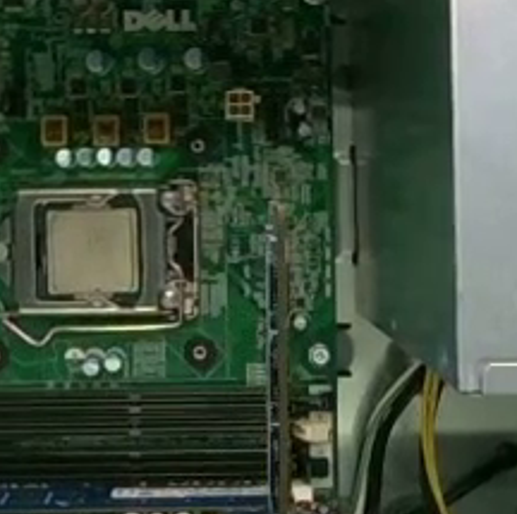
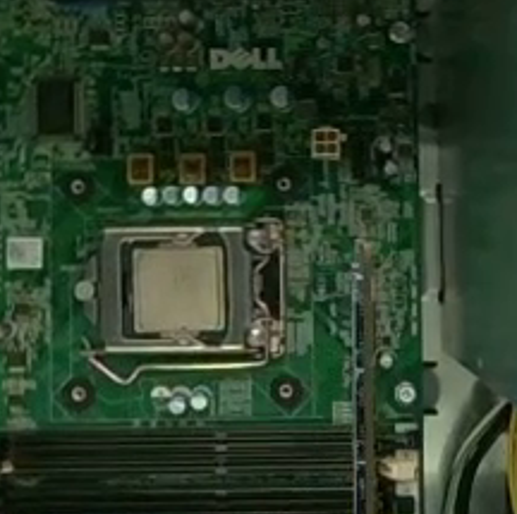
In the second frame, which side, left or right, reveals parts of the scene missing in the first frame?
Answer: left
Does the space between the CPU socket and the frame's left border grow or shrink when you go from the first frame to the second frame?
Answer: grow
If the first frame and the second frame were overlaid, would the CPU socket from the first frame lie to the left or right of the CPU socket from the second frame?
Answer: left
